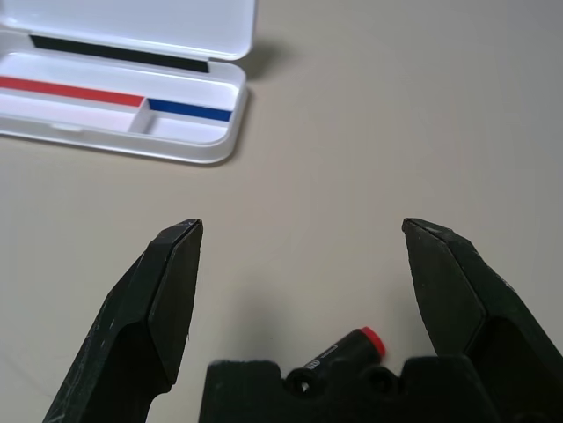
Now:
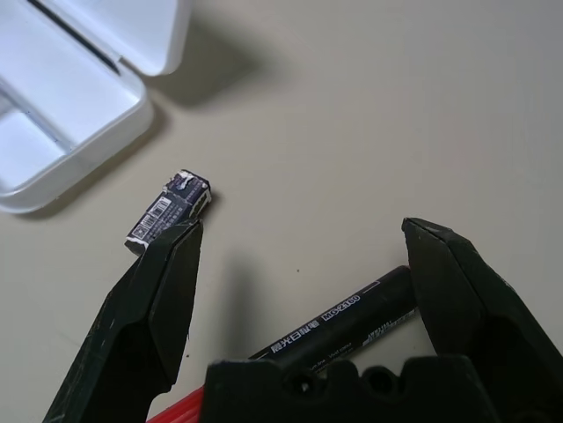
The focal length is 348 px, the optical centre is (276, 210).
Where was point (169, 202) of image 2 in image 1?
hidden
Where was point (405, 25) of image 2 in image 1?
[352, 110]
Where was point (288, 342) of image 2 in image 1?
hidden
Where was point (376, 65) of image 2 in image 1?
[329, 146]
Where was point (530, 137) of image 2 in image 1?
[462, 205]
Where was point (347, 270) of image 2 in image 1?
[307, 334]
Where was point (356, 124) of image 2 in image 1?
[312, 199]
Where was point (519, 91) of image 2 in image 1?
[450, 165]
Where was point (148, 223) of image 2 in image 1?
hidden
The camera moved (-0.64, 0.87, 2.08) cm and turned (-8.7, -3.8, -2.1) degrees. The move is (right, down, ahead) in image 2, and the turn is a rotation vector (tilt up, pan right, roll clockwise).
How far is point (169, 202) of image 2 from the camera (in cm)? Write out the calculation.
Match in image 1: hidden, so can't triangulate
Estimated depth ≈ 15.0 cm
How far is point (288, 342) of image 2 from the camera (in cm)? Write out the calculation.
Match in image 1: hidden, so can't triangulate
Estimated depth ≈ 12.8 cm
